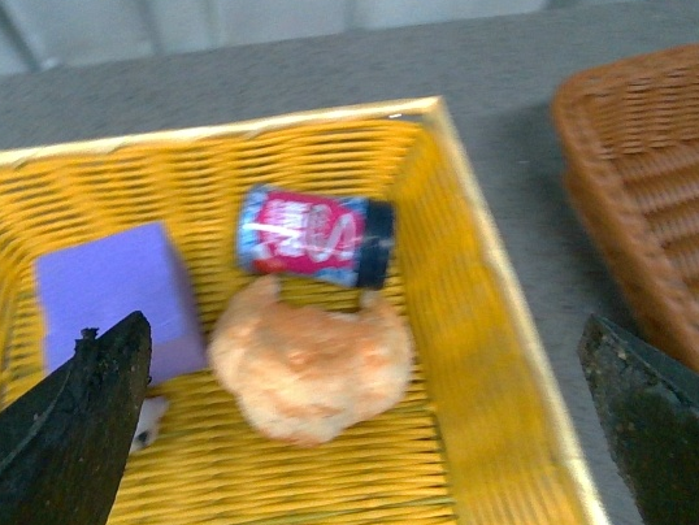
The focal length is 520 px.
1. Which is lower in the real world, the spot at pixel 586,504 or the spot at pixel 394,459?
the spot at pixel 394,459
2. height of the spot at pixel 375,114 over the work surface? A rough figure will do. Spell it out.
sixty-two millimetres
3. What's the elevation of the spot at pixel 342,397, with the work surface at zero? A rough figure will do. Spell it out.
fifty millimetres
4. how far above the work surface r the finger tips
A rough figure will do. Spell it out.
one hundred eighty millimetres
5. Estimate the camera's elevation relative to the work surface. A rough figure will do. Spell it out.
two hundred seventy-nine millimetres
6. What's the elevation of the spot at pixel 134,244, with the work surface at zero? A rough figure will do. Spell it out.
sixty-seven millimetres
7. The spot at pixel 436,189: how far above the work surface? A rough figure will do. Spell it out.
fifty-one millimetres
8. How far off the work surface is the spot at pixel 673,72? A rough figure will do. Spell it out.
sixty millimetres
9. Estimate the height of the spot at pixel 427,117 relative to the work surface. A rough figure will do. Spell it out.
sixty millimetres
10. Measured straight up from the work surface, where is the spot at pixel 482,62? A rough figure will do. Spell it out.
zero millimetres
